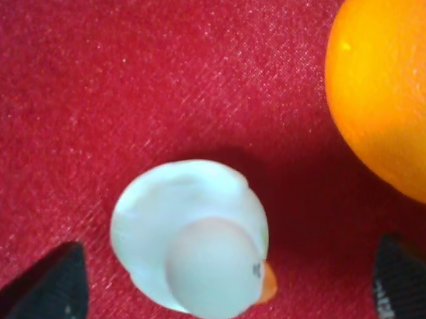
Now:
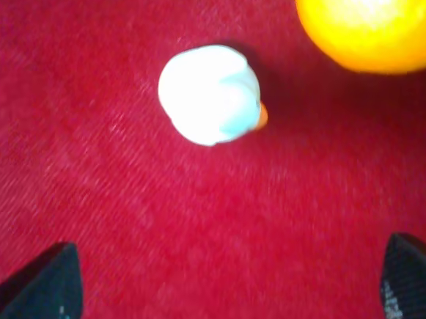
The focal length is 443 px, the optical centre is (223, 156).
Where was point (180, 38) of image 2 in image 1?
[150, 139]
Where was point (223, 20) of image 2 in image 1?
[214, 113]
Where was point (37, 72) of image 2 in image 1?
out of view
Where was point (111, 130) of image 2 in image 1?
hidden
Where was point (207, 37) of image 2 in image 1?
[189, 138]
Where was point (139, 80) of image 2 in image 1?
[86, 202]
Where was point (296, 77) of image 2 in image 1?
[324, 193]
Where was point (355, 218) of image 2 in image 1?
out of view
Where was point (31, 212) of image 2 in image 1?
out of view
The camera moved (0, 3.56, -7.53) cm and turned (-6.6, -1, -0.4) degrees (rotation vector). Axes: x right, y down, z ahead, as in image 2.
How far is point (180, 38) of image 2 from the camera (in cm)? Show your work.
Match in image 1: (150, 139)
Lens distortion: small
With the camera's turn undone = (150, 139) rotated by (6.6, 1, 0.4) degrees = (157, 87)
Shift in y = 87 − 38 = 49 px
Pixels from centre = 87 − 156 = -69 px
Depth = (focal length × move down − pixels from centre × move ahead) ÷ shift = (443 × 3.56 − (-69) × (-7.53)) ÷ 49 = (1577.08 − 519.57) ÷ 49 = 1057.51 ÷ 49 = 21.6 cm
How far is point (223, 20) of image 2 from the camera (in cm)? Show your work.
Match in image 1: (214, 113)
Lens distortion: small
With the camera's turn undone = (214, 113) rotated by (6.6, 1, 0.4) degrees = (222, 61)
Shift in y = 61 − 20 = 41 px
Pixels from centre = 61 − 156 = -95 px
Depth = (focal length × move down − pixels from centre × move ahead) ÷ shift = (443 × 3.56 − (-95) × (-7.53)) ÷ 41 = (1577.08 − 715.35) ÷ 41 = 861.73 ÷ 41 = 21.0 cm
